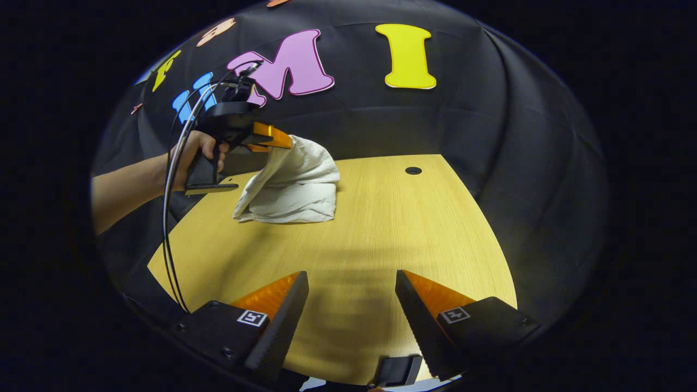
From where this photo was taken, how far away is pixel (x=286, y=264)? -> 0.321 m.
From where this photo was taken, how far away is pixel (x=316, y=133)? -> 0.574 m.
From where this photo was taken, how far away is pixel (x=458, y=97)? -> 0.405 m.
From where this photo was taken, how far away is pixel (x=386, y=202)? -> 0.429 m.
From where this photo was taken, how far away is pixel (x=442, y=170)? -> 0.506 m.
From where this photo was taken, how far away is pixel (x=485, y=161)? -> 0.536 m.
